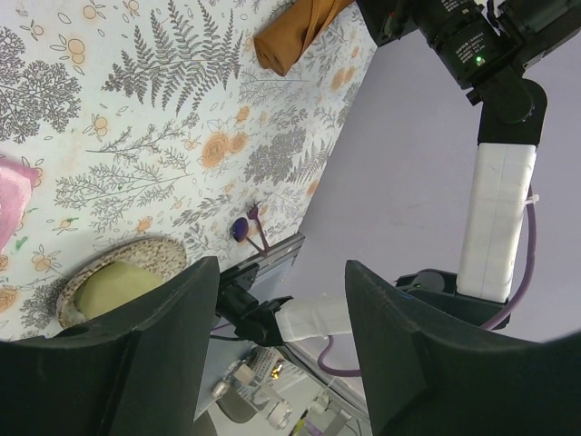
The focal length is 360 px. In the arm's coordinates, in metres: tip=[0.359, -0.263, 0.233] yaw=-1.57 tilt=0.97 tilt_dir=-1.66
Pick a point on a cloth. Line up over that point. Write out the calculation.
Cloth: pixel (281, 44)
Spot straight below the gripper: (6, 92)
Offset right in the image ≈ 0.242 m
Offset up in the image ≈ -0.063 m (measured in the arm's xy plane; from this camera angle, the point appears above the landing spot)
Image right, in the arm's axes = (cos(yaw), sin(yaw)) = (cos(-1.57), sin(-1.57)) = (0.001, -1.000)
Image up, in the arm's axes = (-sin(yaw), cos(yaw)) = (1.000, 0.001)
Move = offset right × image right + offset up × image up = 0.242 × (0.001, -1.000) + (-0.063) × (1.000, 0.001) = (-0.063, -0.242) m
New position = tip + move = (0.359, -0.263) + (-0.063, -0.242) = (0.296, -0.505) m
Length of the move = √((-0.063)² + (-0.242)²) = 0.250 m
Already lined up (within 0.02 m)? 0.250 ≥ 0.02, so no
